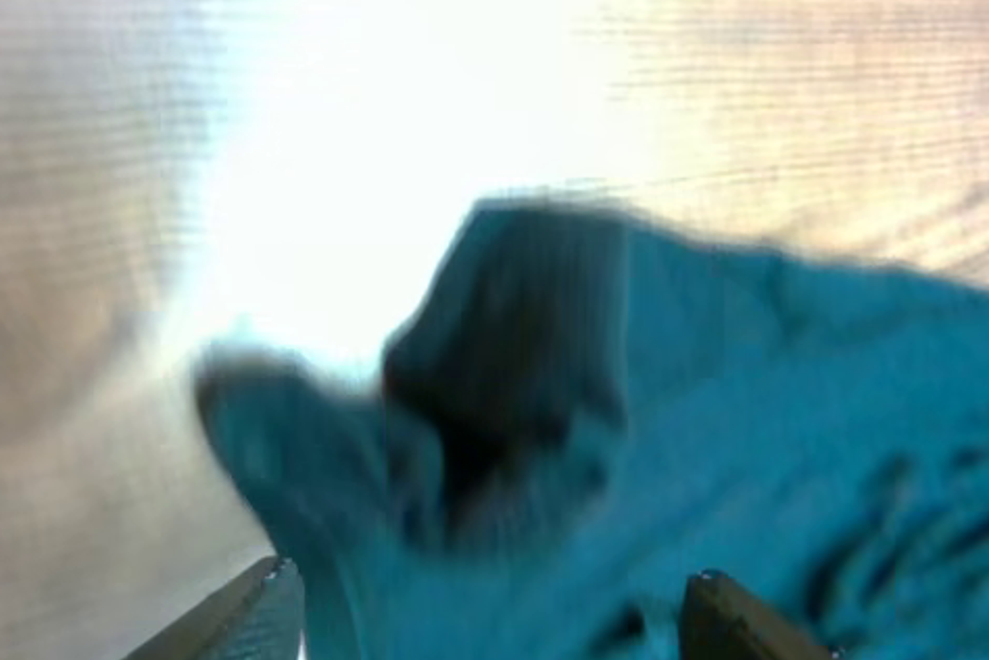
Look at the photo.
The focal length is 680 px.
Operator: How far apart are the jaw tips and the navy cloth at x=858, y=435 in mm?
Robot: Around 224 millimetres, I'd say.
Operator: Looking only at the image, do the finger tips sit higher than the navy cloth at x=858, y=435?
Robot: No.
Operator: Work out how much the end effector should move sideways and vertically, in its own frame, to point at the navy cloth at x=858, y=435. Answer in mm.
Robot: Move the gripper 143 millimetres right and 74 millimetres down.
